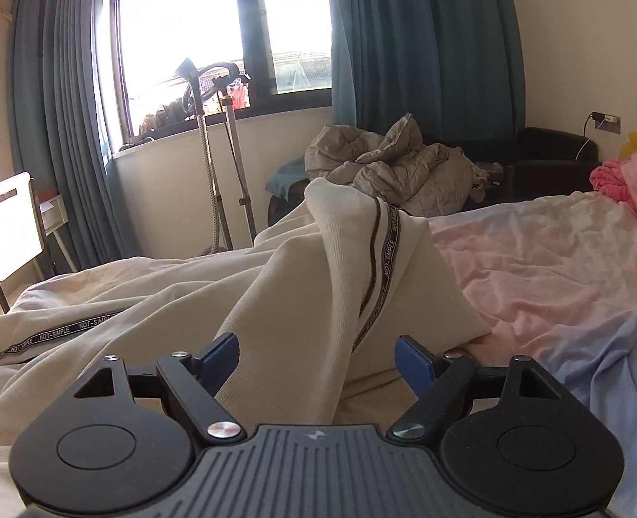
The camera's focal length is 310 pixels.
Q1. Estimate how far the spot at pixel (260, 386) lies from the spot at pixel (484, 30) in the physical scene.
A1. around 204.4 cm

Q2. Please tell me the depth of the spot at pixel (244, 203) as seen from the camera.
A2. around 121.1 cm

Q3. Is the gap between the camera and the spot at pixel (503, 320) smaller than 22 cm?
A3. no

